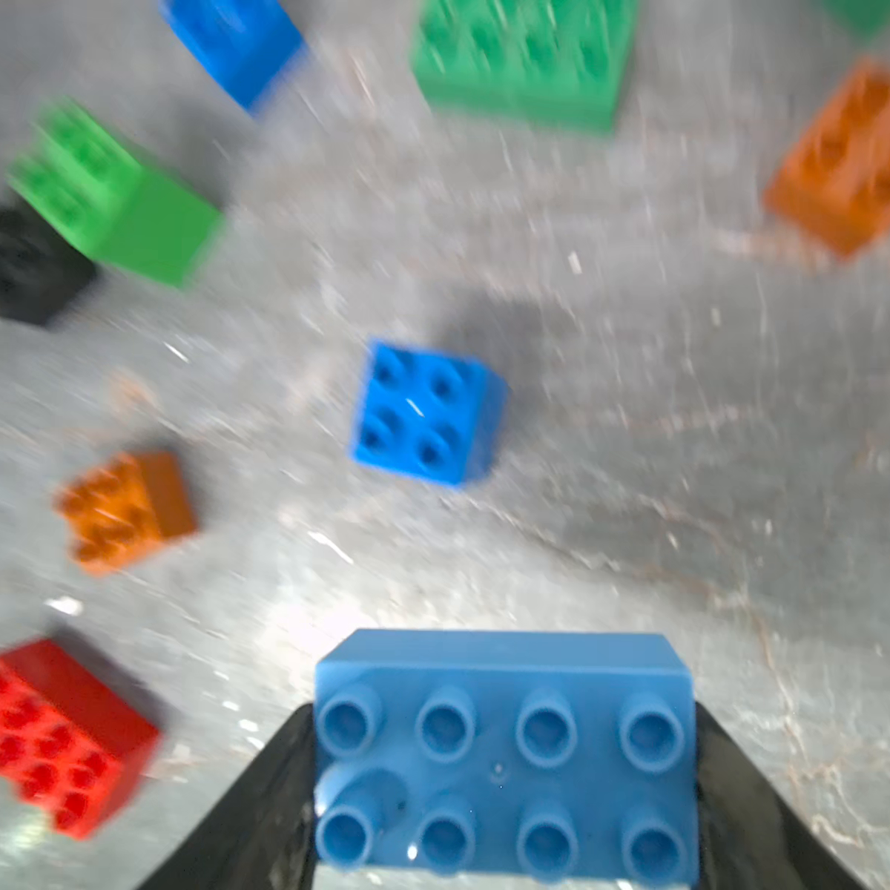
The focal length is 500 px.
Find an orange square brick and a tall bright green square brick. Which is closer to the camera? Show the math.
Orange square brick: at (862, 165), depth ≈ 13.0 cm
Tall bright green square brick: at (130, 217), depth ≈ 15.6 cm
Compare the depths: 13.0 < 15.6
Closer to the camera: orange square brick
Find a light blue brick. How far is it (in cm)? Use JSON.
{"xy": [427, 421], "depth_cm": 13.1}
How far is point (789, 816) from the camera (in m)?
0.066
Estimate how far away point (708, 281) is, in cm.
15.5
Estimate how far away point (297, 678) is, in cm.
17.9
